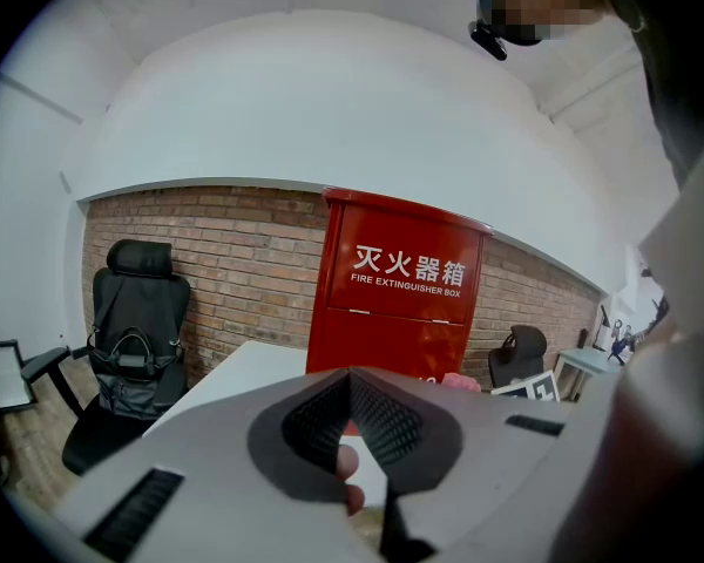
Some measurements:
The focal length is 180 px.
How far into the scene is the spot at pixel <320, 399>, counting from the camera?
0.077 metres from the camera.

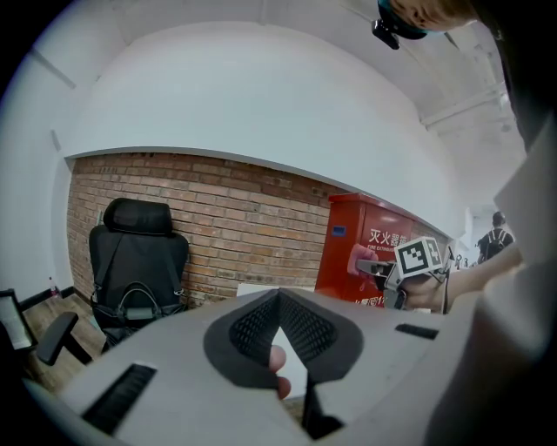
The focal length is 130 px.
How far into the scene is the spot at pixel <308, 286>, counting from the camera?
0.832 metres from the camera.

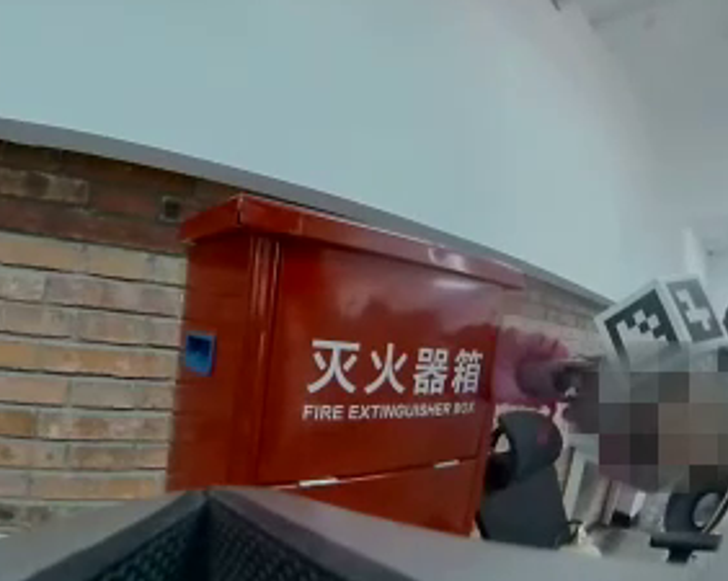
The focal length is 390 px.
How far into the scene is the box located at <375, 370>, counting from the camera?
0.351 metres from the camera.

